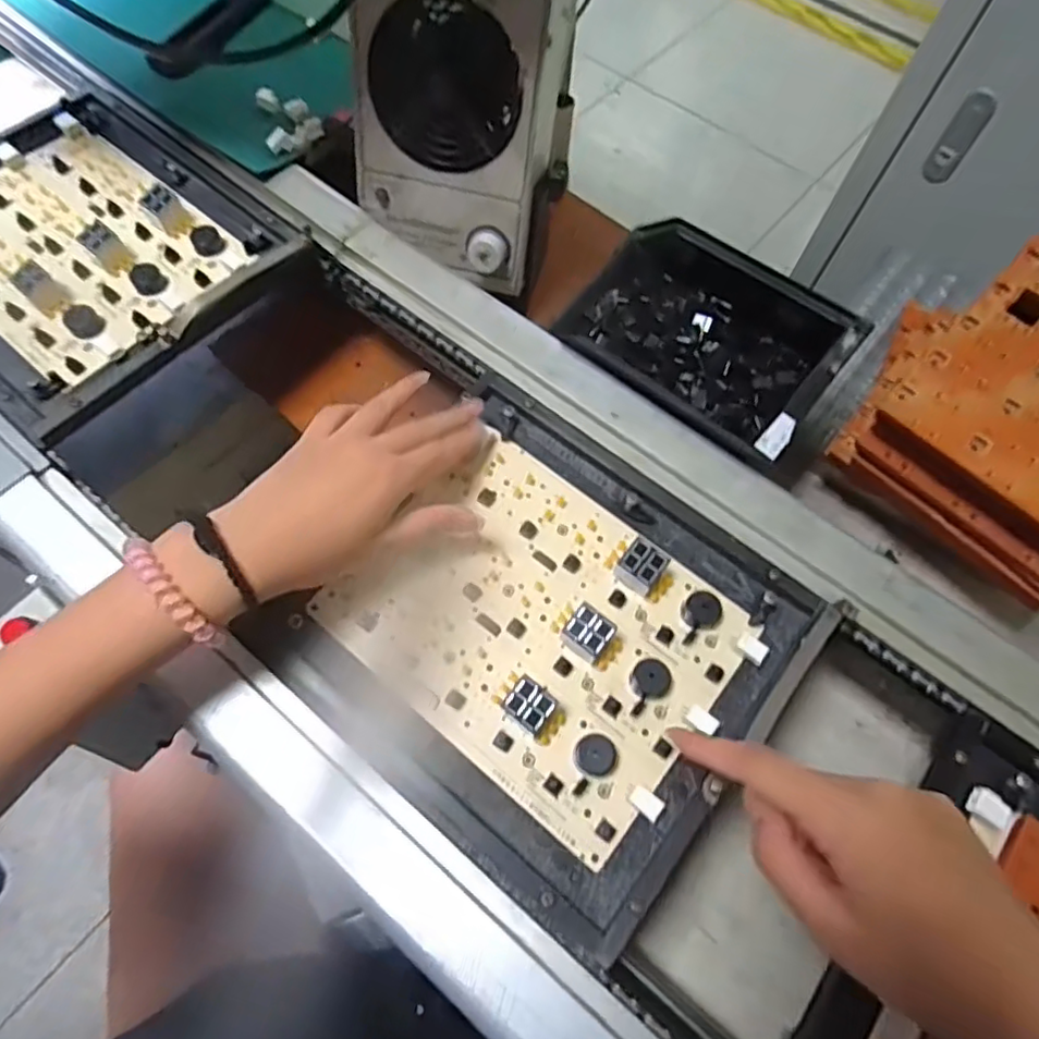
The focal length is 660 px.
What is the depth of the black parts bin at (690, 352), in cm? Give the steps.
Opposite edges: (574, 299), (814, 455)
Real size ≈ 20.8 cm
Size in pixels = sqrt((814 - 574)^2 + (455 - 299)^2) = 286 px
Distance from the camera = focal length * real size / size in pixels = 660 * 20.8 / 286 = 48.0 cm
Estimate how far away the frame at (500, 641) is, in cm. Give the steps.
Opposite edges: (247, 616), (618, 960)
Real size ≈ 28.9 cm
Size in pixels = sqrt((618 - 247)^2 + (960 - 616)^2) = 506 px
Distance from the camera = focal length * real size / size in pixels = 660 * 28.9 / 506 = 37.7 cm
